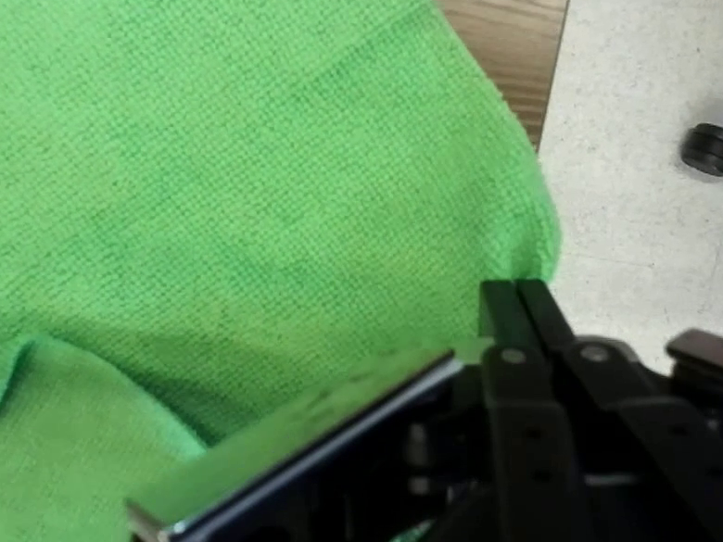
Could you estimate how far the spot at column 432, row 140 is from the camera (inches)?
7.5in
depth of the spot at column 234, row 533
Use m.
0.088m
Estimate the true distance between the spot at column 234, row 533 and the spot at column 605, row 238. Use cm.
89.6cm
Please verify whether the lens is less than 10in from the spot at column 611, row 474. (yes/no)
Yes
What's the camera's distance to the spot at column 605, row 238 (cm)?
90.9cm
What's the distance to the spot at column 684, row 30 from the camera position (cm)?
85.7cm
